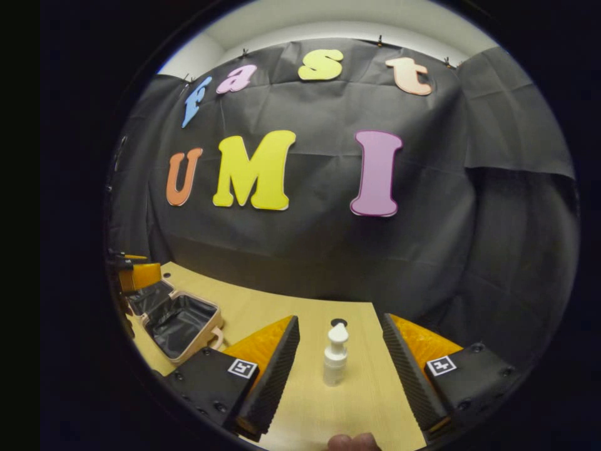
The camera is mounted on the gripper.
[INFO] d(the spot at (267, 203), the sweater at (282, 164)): not in view
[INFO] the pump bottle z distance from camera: 30.6 centimeters
